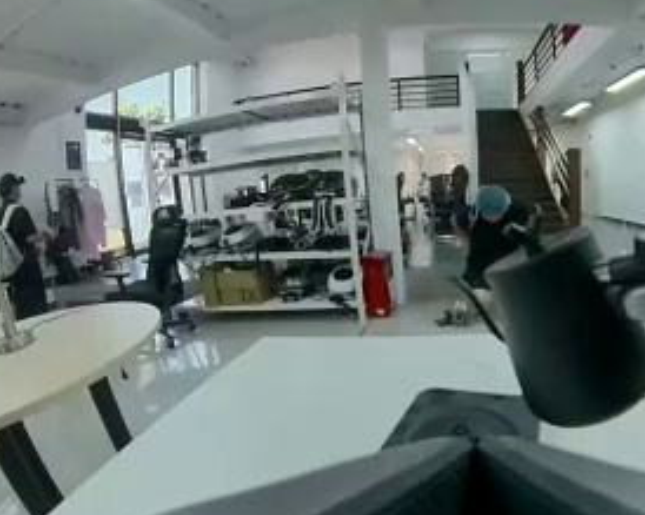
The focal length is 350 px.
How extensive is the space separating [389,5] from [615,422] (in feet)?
11.540

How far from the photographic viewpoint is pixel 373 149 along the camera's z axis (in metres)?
3.103

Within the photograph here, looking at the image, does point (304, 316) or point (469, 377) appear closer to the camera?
point (469, 377)

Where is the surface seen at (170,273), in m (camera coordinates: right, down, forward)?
(-1.256, 0.130, 3.070)

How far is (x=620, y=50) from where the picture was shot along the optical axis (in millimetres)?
2806

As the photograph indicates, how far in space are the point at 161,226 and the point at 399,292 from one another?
2.055 meters

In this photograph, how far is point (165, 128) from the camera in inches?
130.98

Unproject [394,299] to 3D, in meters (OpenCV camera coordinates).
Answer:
(0.632, 0.387, 3.185)

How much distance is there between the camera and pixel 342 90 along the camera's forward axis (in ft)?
8.634

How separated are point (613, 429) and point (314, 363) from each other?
0.515 m

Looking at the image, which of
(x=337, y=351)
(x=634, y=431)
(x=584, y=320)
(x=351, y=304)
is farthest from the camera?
(x=351, y=304)

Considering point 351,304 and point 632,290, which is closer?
point 632,290

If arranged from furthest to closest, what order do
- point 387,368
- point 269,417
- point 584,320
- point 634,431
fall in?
1. point 387,368
2. point 269,417
3. point 634,431
4. point 584,320

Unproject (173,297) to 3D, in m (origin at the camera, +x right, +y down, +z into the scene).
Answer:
(-1.254, 0.322, 3.098)

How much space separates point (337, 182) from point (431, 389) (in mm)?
2543

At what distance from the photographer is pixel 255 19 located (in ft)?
10.842

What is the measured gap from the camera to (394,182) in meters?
3.082

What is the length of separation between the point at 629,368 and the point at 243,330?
321.2 centimetres

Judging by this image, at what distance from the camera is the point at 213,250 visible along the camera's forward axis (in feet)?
11.195

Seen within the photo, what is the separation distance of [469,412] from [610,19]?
3.642 meters

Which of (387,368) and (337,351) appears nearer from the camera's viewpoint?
(387,368)

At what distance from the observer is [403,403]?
19.22 inches

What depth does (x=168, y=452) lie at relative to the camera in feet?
1.546
